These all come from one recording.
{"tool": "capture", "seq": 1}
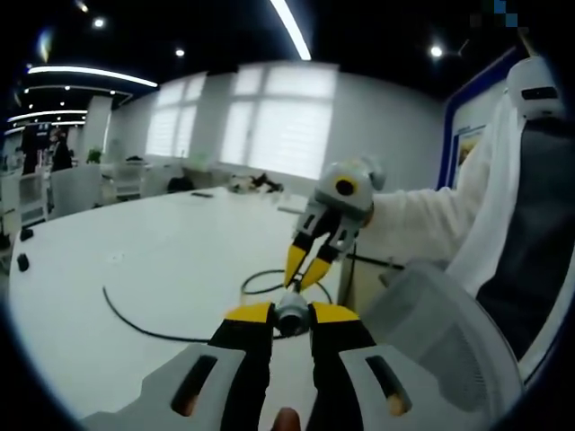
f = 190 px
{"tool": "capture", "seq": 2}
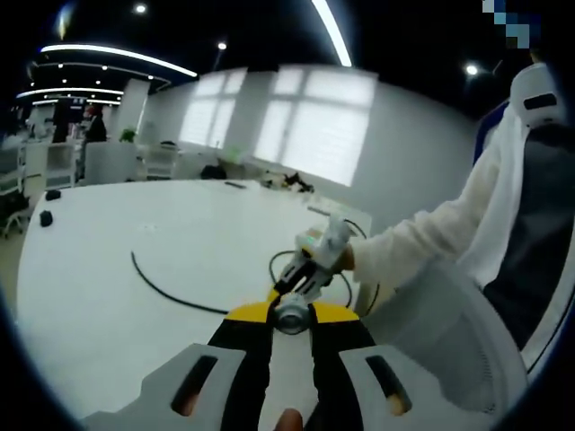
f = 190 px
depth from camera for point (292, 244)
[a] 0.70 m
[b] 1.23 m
[a] 0.70 m

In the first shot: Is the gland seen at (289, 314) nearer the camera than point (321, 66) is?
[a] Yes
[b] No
[a] Yes

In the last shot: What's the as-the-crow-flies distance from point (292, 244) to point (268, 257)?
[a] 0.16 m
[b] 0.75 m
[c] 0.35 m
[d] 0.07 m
[a] 0.16 m

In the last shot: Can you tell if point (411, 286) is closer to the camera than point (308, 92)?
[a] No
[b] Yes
[b] Yes

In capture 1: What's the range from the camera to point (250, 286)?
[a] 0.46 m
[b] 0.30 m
[a] 0.46 m

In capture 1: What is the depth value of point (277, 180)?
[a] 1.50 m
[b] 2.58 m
[b] 2.58 m

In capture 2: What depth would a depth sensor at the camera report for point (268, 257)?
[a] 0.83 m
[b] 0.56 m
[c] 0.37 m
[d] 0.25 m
[b] 0.56 m

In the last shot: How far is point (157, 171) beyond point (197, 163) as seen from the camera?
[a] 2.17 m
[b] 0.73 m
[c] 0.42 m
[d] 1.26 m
[c] 0.42 m

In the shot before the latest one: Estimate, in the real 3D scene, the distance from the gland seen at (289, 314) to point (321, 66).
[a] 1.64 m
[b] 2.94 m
[b] 2.94 m

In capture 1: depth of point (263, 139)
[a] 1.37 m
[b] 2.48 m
[b] 2.48 m

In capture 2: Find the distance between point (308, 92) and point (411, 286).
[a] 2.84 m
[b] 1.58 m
[a] 2.84 m

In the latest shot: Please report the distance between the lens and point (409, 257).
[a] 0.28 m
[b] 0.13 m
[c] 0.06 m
[a] 0.28 m

